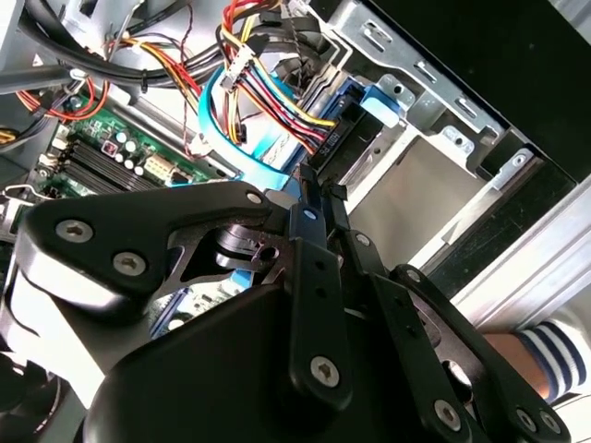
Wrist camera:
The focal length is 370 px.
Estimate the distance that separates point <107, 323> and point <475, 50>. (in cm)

14.3

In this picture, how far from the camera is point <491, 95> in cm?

13.7

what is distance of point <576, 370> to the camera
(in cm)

38.9

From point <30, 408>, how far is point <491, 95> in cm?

39.8

